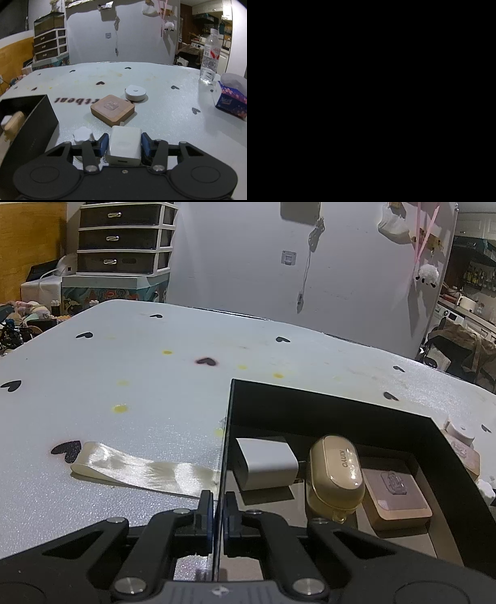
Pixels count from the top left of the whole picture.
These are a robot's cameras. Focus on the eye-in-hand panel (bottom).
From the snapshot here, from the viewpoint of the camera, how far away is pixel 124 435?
0.828ft

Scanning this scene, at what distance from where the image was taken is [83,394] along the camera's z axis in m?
0.294

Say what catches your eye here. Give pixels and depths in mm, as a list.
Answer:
- white charger (266,464): 215 mm
- black box (325,412): 246 mm
- tan earbud case (334,475): 202 mm

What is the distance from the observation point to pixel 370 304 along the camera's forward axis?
1109mm

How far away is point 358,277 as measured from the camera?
3.498ft

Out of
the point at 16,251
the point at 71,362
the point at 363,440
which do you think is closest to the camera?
the point at 363,440

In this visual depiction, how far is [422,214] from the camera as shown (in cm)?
86.9

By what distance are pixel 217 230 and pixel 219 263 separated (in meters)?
0.141

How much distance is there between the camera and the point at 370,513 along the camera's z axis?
0.705ft

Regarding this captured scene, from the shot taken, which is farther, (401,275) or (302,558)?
(401,275)

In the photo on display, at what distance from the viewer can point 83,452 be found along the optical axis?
214 millimetres

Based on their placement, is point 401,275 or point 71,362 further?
point 401,275

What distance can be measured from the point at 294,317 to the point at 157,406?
988mm

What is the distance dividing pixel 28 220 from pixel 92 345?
952 mm

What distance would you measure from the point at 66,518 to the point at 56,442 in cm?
8.5

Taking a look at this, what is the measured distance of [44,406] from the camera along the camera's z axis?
10.34 inches

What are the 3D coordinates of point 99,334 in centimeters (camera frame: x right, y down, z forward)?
(-24.0, -11.8, 44.6)

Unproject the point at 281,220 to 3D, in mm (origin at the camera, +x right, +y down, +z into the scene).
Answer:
(142, -695, 994)
